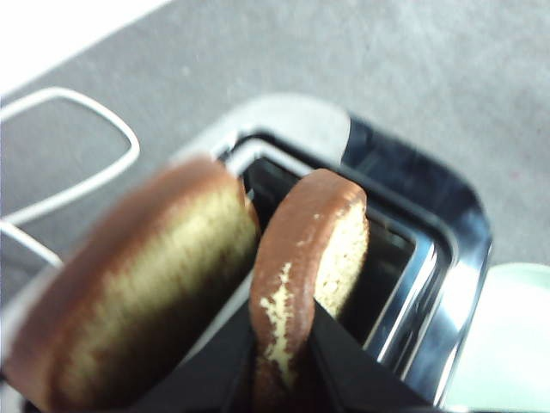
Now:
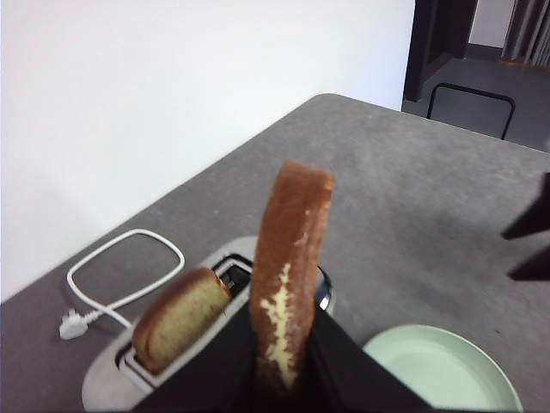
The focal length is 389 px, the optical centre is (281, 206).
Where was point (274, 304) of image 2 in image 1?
moved
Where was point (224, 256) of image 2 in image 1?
[241, 136]
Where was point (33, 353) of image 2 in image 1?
out of view
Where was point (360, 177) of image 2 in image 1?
[401, 35]
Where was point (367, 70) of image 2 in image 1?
out of view
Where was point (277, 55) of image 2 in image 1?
out of view
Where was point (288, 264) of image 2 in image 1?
moved
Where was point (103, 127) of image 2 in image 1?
out of view
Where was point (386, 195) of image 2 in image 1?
[440, 63]
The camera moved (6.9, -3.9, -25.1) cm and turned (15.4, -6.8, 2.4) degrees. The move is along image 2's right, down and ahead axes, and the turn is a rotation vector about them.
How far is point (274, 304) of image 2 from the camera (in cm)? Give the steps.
Same point in image 1: it moved, so can't triangulate
Depth: about 8.3 cm
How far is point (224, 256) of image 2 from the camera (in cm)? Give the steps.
Same point in image 1: (241, 136)
Lens distortion: small
Corrected for the turn = (241, 136) rotated by (-15.4, 6.8, -2.4) degrees = (287, 242)
Disparity in x = 287 - 224 = 63 px
Pixels from centre = 287 - 281 = 6 px
Depth = (focal length * move right - pixels from centre * move ahead) / disparity = (389 * 6.9 - 6 * (-25.1)) / 63 = (2684.1 - (-150.6)) / 63 = 2834.7 / 63 = 45.0 cm
